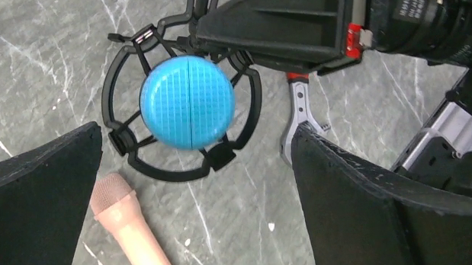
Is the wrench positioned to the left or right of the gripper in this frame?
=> Right, as far as I can tell.
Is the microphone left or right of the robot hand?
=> Left!
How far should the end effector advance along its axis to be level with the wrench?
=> Roughly 0.180 meters.
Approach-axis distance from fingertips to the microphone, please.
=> 0.042 meters in the pointing direction.
